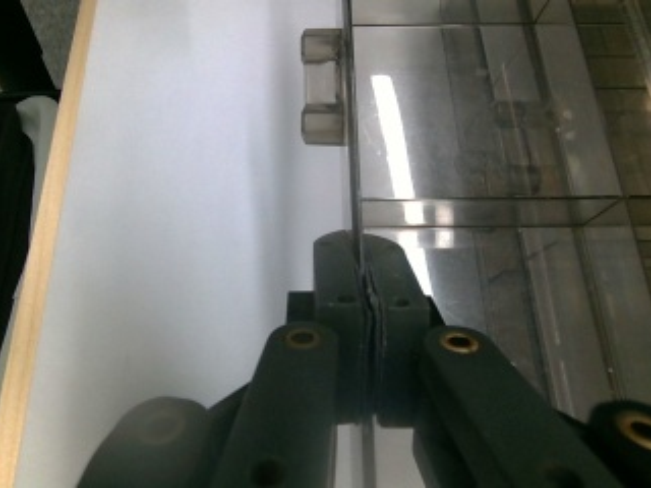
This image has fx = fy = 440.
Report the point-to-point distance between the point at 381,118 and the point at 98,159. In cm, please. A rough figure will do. 13 centimeters
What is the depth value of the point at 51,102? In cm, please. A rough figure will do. 36 centimeters
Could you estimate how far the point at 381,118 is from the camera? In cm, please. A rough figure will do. 21 centimeters
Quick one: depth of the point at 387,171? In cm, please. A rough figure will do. 20 centimeters
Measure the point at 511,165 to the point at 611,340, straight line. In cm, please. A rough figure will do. 8 centimeters
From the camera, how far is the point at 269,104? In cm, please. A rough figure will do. 22 centimeters
